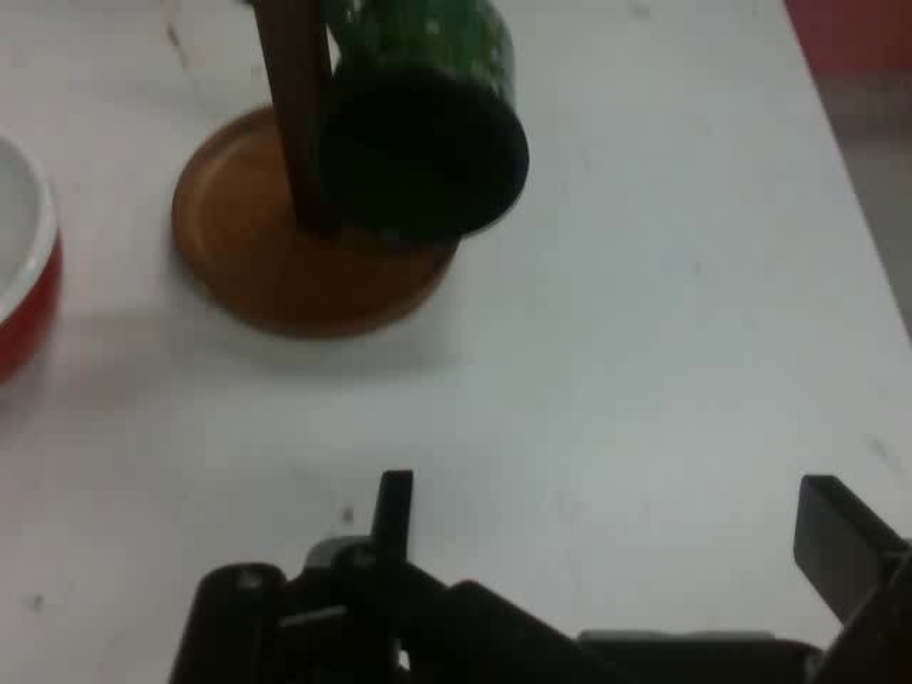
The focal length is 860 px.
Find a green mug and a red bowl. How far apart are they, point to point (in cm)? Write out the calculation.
Green mug: at (421, 136), depth ≈ 38.8 cm
Red bowl: at (22, 272), depth ≈ 38.7 cm
Offset across the image ≈ 18.8 cm
Depth offset = 38.8 − 38.7 = 0.1 cm
Total distance = √(offset across the image² + depth offset²) = √(18.8² + 0.1²) = 18.8 cm
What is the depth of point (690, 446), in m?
0.399
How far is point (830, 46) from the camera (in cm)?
125.9
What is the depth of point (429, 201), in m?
0.388
